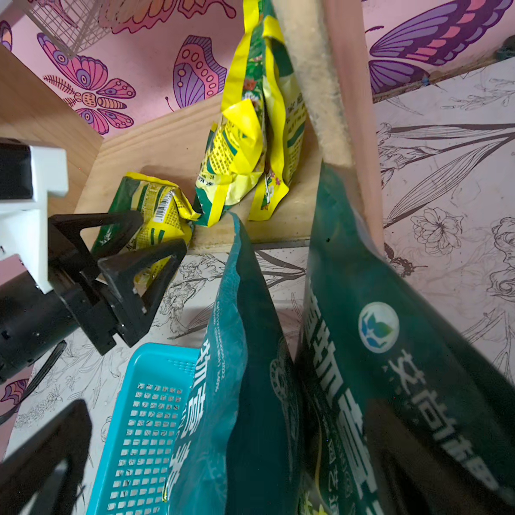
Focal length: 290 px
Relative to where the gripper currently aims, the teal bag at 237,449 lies 0.1 inches to the right and 1.3 inches down.
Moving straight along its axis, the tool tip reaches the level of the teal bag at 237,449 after 0.4 inches.
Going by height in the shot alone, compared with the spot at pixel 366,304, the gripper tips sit lower.
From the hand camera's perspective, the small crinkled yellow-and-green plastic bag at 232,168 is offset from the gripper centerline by 1.9 inches up.
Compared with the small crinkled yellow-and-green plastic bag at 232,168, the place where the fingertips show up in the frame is lower.
